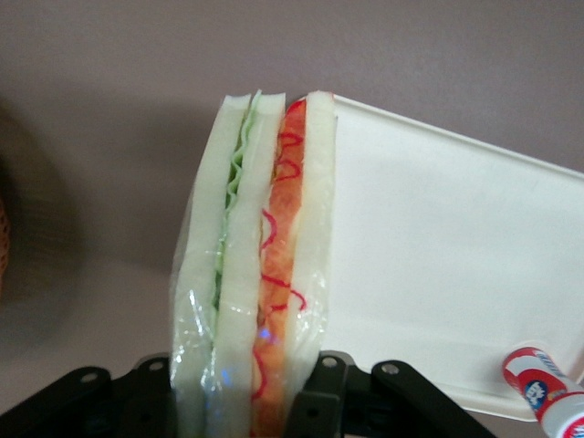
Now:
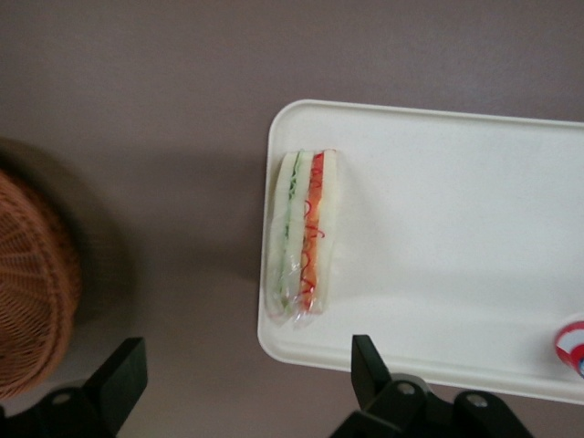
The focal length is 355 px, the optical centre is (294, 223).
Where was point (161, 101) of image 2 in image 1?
[154, 56]
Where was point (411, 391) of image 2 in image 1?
on the gripper
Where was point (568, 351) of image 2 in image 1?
[516, 374]
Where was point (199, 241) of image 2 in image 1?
[173, 226]
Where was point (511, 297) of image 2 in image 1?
[477, 320]
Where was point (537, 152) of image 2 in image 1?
[531, 191]
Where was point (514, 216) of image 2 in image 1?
[497, 247]
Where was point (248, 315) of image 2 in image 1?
hidden
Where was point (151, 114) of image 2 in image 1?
[140, 69]
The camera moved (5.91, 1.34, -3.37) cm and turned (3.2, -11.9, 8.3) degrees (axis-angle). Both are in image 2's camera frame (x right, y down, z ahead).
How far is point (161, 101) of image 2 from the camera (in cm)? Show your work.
In image 1: (154, 56)
Lens distortion: small
With the camera's turn undone = (154, 56) rotated by (-3.2, 11.9, -8.3) degrees = (217, 104)
Shift in x = 217 − 161 = 56 px
Pixels from centre = 217 − 294 = -77 px
Depth = (focal length × move right − pixels from centre × move ahead) / shift = (355 × 5.91 − (-77) × (-3.37)) / 56 = (2098.05 − 259.49) / 56 = 1838.56 / 56 = 32.8 cm
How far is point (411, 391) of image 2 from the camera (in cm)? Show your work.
In image 1: it moves with the camera, so can't triangulate
Depth ≈ 10.4 cm
